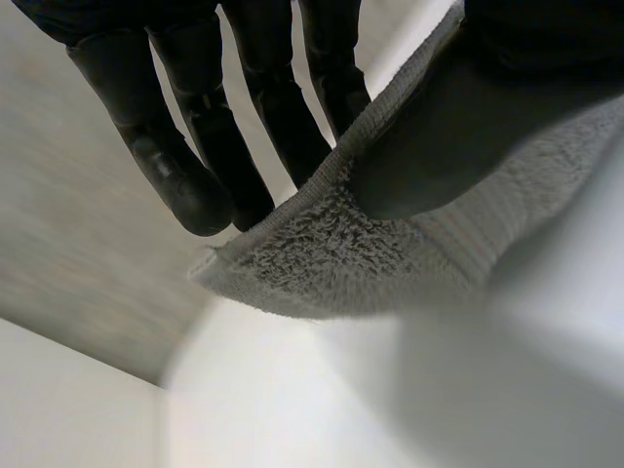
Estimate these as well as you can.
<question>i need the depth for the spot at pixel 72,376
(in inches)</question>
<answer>about 21.2 in</answer>
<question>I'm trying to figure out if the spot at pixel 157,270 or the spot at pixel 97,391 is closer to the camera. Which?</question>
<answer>the spot at pixel 97,391</answer>
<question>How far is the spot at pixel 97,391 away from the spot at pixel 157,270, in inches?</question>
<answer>about 7.6 in</answer>
